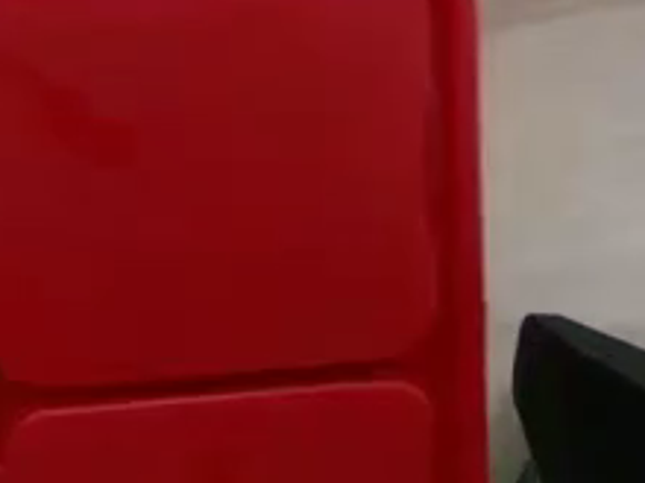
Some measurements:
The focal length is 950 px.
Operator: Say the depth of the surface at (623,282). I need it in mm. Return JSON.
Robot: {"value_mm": 176}
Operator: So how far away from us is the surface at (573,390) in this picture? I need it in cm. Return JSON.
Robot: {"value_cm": 10.1}
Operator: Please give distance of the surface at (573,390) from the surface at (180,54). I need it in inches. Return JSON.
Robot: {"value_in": 2.1}
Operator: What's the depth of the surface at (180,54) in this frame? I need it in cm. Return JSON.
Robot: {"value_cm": 7.4}
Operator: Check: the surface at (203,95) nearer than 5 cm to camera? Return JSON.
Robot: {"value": false}
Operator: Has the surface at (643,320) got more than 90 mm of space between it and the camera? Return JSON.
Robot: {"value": true}
